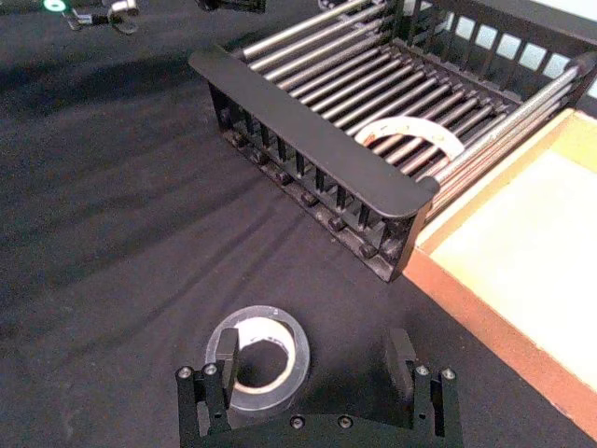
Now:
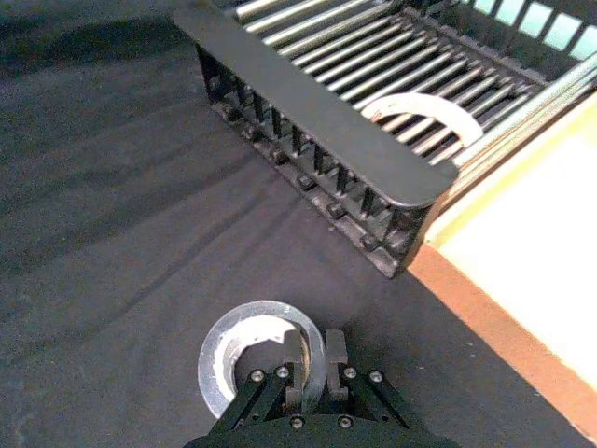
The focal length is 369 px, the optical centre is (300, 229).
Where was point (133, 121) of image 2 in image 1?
[152, 150]
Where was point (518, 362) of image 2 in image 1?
[502, 351]
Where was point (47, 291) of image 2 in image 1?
[84, 303]
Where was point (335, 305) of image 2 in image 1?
[339, 307]
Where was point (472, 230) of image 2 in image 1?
[459, 236]
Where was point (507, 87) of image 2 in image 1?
[488, 107]
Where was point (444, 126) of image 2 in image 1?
[432, 144]
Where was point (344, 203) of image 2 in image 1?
[344, 216]
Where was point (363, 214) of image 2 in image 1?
[361, 225]
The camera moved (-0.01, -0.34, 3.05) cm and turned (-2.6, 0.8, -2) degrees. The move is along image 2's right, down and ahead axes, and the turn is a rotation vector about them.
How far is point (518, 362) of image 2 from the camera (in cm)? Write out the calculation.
Match in image 1: (502, 351)
Lens distortion: small
Corrected for the turn = (502, 351) rotated by (2.6, -0.8, 2) degrees = (489, 339)
Parallax in x = 489 − 518 = -29 px
Pixels from centre = 489 − 300 = 189 px
Depth = (focal length × move right − pixels from centre × move ahead) ÷ parallax = (369 × (-0.01) − 189 × 3.05) ÷ (-29) = (-3.69 − 576.45) ÷ (-29) = -580.14 ÷ (-29) = 20.0 cm
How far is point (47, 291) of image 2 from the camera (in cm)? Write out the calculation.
Match in image 1: (84, 303)
Lens distortion: small
Corrected for the turn = (84, 303) rotated by (2.6, -0.8, 2) degrees = (77, 279)
Parallax in x = 77 − 47 = 30 px
Pixels from centre = 77 − 300 = -223 px
Depth = (focal length × move right − pixels from centre × move ahead) ÷ parallax = (369 × (-0.01) − (-223) × 3.05) ÷ 30 = (-3.69 − (-680.15)) ÷ 30 = 676.46 ÷ 30 = 22.5 cm
